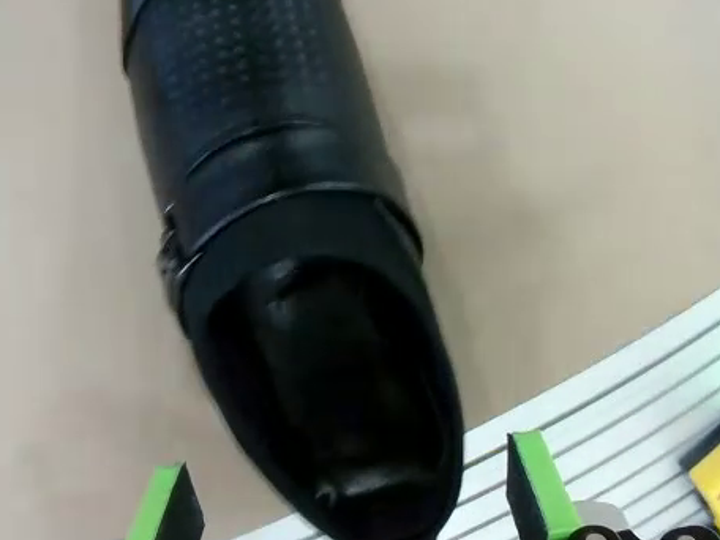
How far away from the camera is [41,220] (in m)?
0.221

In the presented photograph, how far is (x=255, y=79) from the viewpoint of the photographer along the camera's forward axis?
0.158 m

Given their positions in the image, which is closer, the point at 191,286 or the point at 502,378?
the point at 191,286

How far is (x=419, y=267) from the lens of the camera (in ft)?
0.508

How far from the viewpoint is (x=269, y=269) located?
0.456 feet

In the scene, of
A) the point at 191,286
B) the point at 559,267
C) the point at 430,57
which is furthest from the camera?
the point at 559,267

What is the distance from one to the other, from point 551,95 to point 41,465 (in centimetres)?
29.5

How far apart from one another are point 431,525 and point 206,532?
0.494 feet

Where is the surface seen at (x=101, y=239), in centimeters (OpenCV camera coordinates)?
(-10.9, -1.4, 22.5)

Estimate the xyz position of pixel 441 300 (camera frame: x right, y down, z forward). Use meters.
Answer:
(0.034, 0.013, 0.240)

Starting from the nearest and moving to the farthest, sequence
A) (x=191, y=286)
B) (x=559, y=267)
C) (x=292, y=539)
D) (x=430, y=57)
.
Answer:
(x=191, y=286), (x=430, y=57), (x=559, y=267), (x=292, y=539)

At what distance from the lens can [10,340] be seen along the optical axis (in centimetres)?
23.0

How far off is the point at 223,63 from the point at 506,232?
0.443 feet

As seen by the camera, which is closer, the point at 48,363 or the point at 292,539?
the point at 48,363

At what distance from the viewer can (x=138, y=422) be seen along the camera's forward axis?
242 mm

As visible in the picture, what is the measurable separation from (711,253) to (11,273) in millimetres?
329

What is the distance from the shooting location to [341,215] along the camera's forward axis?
142 mm

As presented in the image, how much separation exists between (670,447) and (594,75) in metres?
0.348

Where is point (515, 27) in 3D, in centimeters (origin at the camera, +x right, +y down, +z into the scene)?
(6.5, -10.1, 21.9)

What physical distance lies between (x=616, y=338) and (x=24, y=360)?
0.278m

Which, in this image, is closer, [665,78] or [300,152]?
[300,152]

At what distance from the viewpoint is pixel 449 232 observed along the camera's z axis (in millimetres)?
234

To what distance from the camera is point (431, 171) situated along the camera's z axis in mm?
229
